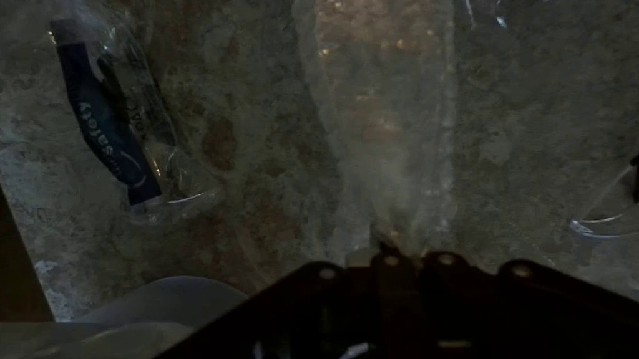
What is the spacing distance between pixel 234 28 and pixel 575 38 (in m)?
0.234

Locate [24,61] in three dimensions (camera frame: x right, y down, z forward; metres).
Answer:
(-0.218, -0.087, 0.335)

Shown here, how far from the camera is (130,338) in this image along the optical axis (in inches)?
7.85

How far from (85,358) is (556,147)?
321 mm

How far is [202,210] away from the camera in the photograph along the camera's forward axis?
1.118ft

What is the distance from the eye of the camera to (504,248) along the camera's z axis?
35.9cm

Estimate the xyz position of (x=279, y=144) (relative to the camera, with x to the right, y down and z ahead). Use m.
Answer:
(-0.031, -0.027, 0.349)

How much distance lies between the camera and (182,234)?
0.374 metres

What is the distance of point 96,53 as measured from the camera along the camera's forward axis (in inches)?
11.45

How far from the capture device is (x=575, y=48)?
1.031ft

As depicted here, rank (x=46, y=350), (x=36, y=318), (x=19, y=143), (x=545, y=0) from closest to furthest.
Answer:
(x=46, y=350) < (x=545, y=0) < (x=19, y=143) < (x=36, y=318)

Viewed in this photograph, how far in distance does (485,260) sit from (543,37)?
0.170m

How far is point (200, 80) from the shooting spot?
0.337 meters

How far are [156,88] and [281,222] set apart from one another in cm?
13.9

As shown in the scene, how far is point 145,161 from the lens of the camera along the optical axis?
30.3 cm

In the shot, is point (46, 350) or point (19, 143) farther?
point (19, 143)

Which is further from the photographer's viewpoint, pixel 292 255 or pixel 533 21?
pixel 292 255

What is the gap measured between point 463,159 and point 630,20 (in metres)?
0.139

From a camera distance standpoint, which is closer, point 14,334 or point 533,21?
point 14,334

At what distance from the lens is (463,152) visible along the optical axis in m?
0.340

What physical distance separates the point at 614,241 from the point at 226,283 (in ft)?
1.008

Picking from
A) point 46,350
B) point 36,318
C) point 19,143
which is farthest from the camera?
point 36,318

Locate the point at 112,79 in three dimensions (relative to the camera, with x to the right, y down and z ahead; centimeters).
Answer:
(-13.9, -6.7, 30.6)
